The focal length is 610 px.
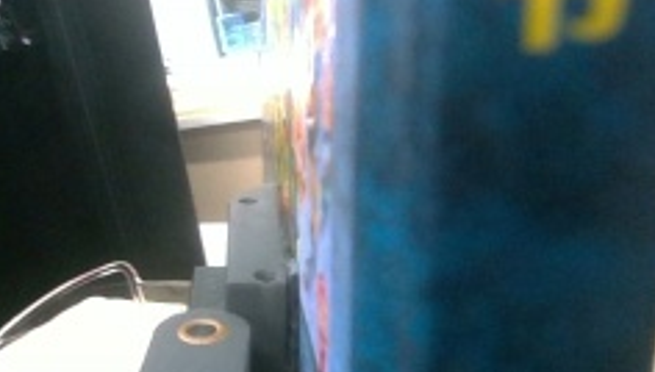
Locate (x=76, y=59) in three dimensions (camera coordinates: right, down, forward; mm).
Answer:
(-670, -338, 1540)

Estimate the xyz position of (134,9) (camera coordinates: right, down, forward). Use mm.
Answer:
(-492, -450, 1491)

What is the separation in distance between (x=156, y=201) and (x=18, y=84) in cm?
48.0

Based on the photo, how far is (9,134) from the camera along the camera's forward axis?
148.1 centimetres

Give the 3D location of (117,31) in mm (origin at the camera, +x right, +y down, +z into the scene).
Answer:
(-547, -403, 1522)

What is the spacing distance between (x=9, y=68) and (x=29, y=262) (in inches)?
20.29

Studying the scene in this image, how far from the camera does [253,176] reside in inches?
75.94

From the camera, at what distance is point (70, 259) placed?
1.632 meters

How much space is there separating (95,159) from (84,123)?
0.103 meters

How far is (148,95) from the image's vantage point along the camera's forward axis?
5.075 feet

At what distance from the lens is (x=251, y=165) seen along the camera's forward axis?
192.0 cm

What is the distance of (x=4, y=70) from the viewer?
1.469 meters

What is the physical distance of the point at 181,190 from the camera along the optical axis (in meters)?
1.605

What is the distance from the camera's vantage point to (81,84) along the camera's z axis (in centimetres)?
155.4

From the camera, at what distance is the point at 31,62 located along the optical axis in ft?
5.066
